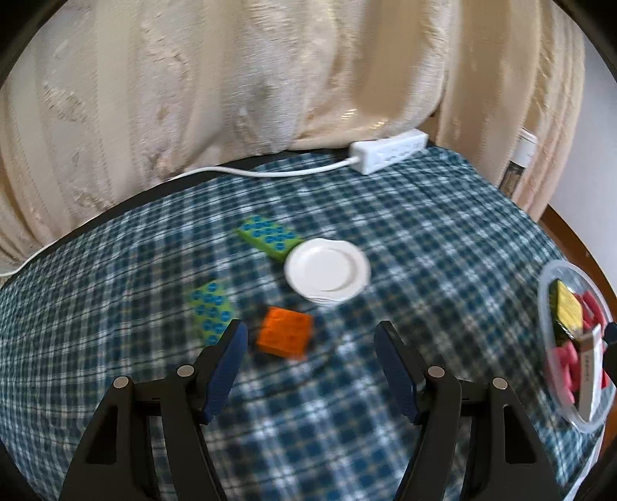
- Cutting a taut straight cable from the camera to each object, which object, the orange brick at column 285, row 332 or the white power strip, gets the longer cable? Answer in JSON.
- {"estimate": "the white power strip"}
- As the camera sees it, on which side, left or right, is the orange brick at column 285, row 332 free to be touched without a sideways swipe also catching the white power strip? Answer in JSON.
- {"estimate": "left"}
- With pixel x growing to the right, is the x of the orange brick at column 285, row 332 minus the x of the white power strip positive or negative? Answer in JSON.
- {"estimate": "negative"}
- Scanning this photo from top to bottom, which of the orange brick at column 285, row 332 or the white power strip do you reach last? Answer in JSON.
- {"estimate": "the orange brick"}
